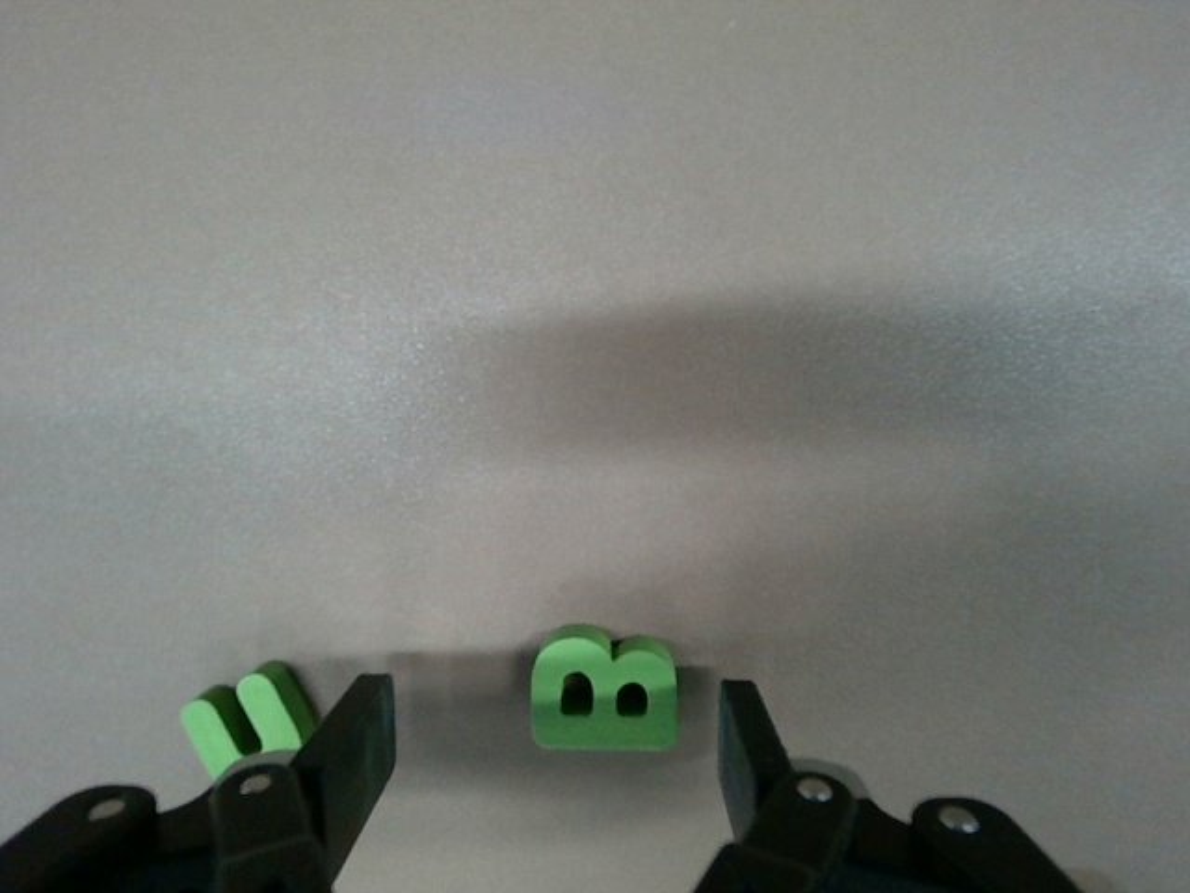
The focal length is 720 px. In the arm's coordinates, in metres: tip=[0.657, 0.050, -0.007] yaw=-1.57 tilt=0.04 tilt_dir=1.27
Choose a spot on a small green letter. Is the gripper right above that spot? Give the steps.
Small green letter: at (601, 696)
Where the gripper would land: (555, 727)
Gap right in the picture ≈ 0.011 m
Gap up in the picture ≈ 0.011 m
Picture right, in the arm's axes = (cos(yaw), sin(yaw)) = (cos(-1.57), sin(-1.57)) = (0.001, -1.000)
Picture up, in the arm's axes = (-sin(yaw), cos(yaw)) = (1.000, 0.001)
Move = gap right × picture right + gap up × picture up = 0.011 × (0.001, -1.000) + 0.011 × (1.000, 0.001) = (0.011, -0.011) m
Target = tip + move = (0.657, 0.050) + (0.011, -0.011) = (0.668, 0.039) m
Distance to move = √(0.011² + (-0.011)²) = 0.016 m
Lined up (within 0.02 m)? 0.016 < 0.02, so yes
